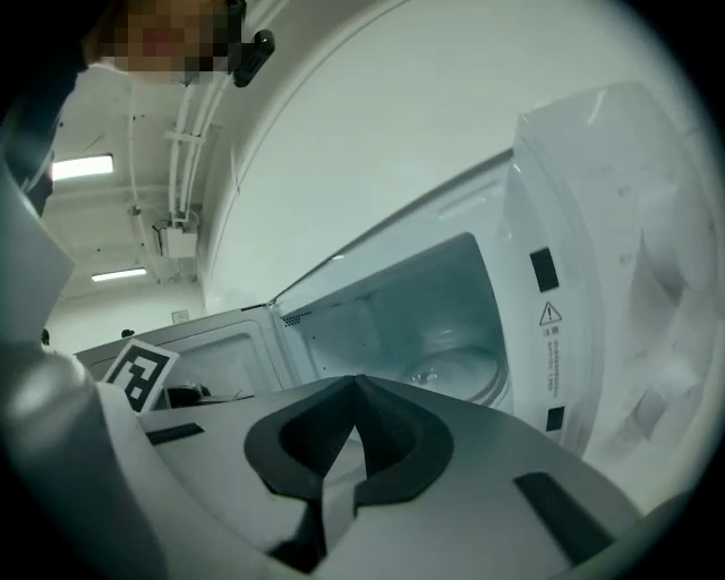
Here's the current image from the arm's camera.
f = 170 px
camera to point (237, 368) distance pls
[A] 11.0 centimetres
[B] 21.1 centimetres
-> [B] 21.1 centimetres
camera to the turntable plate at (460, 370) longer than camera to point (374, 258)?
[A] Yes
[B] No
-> [A] Yes
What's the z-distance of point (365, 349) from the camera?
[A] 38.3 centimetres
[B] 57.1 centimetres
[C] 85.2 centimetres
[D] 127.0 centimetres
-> [A] 38.3 centimetres
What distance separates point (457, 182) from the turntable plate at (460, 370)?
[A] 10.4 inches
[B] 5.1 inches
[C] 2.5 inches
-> [A] 10.4 inches
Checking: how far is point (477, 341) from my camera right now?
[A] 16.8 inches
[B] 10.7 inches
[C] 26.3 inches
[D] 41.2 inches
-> [B] 10.7 inches
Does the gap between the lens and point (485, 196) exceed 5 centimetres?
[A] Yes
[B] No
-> [A] Yes
